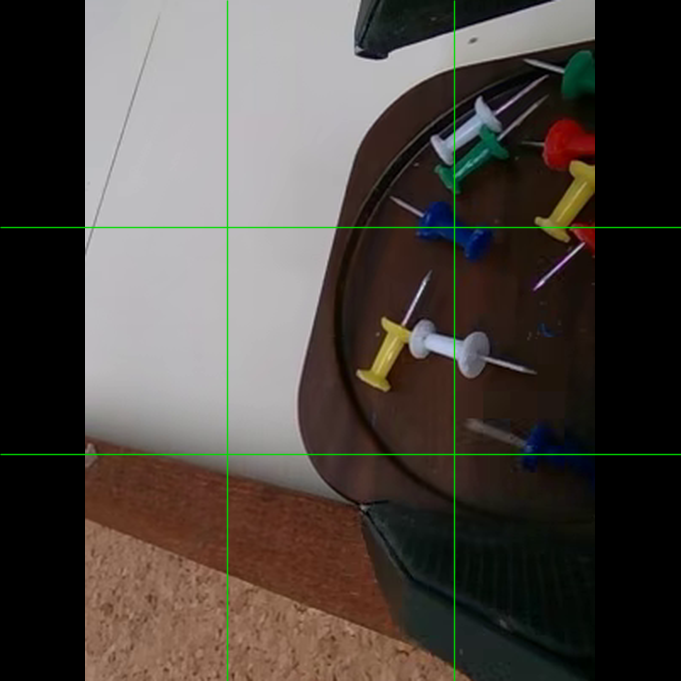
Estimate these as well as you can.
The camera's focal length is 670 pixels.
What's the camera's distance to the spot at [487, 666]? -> about 2.5in
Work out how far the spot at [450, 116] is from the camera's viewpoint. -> about 5.8in
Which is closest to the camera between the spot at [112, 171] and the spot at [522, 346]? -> the spot at [522, 346]
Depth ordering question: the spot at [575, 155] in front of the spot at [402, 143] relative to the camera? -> yes
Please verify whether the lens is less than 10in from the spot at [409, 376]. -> yes
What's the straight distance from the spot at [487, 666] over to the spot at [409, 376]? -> about 2.8in
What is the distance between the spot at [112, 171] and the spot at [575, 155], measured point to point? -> about 6.6in
